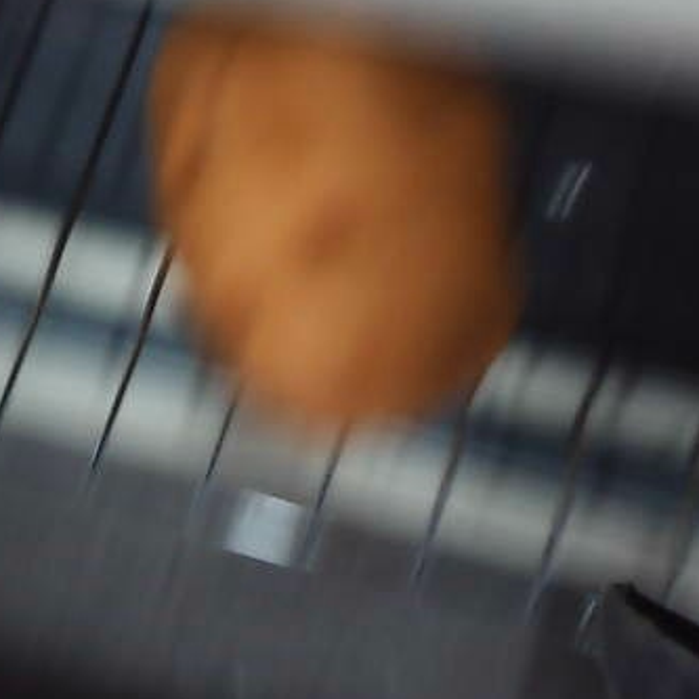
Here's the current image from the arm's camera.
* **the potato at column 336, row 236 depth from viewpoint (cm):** 15
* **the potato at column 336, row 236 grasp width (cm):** 6
